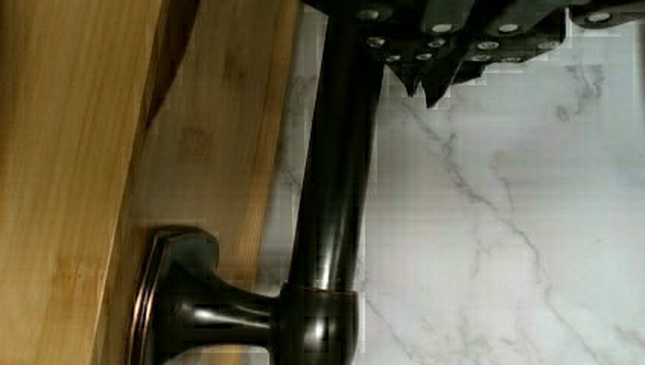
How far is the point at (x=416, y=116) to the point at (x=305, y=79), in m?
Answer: That's roughly 0.057 metres.
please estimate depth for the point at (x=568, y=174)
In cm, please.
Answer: The camera is 21.0 centimetres from the point at (x=568, y=174).
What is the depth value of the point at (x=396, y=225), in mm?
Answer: Its depth is about 218 millimetres.
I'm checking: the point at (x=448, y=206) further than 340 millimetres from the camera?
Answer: no
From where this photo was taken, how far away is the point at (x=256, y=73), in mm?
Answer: 193 millimetres, roughly.
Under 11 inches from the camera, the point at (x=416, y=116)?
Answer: yes
